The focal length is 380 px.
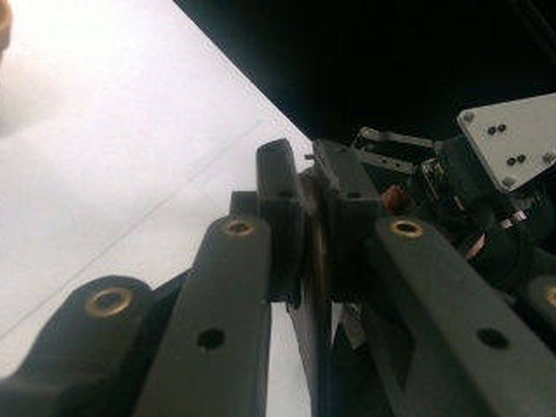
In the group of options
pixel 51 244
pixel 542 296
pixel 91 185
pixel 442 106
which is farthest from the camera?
pixel 442 106

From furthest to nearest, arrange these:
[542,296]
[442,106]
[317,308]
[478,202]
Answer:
[442,106], [478,202], [317,308], [542,296]

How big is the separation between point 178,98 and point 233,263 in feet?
1.219

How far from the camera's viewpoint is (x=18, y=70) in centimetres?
28.9

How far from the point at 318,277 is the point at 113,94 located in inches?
12.77

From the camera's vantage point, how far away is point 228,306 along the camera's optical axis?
0.194 feet

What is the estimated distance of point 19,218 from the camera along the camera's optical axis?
230 millimetres

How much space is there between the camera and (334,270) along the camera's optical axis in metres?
0.089

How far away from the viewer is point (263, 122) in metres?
0.497

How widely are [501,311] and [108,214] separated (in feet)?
0.875

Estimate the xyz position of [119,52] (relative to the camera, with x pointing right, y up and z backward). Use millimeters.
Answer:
(-163, 159, -381)

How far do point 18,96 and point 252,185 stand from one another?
0.219 metres

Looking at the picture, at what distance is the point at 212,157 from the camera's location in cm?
38.8

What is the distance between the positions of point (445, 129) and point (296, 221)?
1039 mm

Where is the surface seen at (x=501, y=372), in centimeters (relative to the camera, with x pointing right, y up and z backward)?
(2.8, -2.0, -4.7)

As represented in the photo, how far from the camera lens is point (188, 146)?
14.61 inches

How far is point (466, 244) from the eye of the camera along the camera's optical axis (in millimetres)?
255

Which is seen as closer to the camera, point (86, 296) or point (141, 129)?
point (86, 296)

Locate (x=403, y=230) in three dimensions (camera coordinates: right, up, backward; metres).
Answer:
(0.027, -0.005, -0.081)

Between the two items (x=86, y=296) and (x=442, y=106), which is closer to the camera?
(x=86, y=296)

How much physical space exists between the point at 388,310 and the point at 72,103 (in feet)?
1.042

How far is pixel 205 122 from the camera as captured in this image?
41.3cm

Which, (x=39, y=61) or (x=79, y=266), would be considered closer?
(x=79, y=266)
